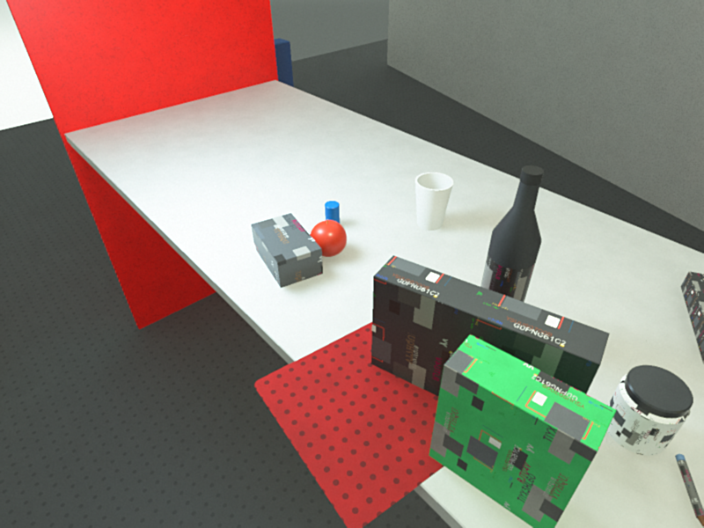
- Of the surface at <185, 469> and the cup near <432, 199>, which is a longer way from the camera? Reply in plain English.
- The surface at <185, 469>, it's more distant.
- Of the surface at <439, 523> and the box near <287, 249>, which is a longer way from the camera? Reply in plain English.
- The surface at <439, 523>, it's more distant.
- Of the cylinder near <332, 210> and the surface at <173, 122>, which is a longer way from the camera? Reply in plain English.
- The surface at <173, 122>, it's more distant.
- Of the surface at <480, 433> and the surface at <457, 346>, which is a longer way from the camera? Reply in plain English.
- The surface at <457, 346>, it's more distant.
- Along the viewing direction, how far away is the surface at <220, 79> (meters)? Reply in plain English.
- Roughly 1.83 m from the viewpoint.
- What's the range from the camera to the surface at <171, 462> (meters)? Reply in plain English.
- Approximately 1.62 m.
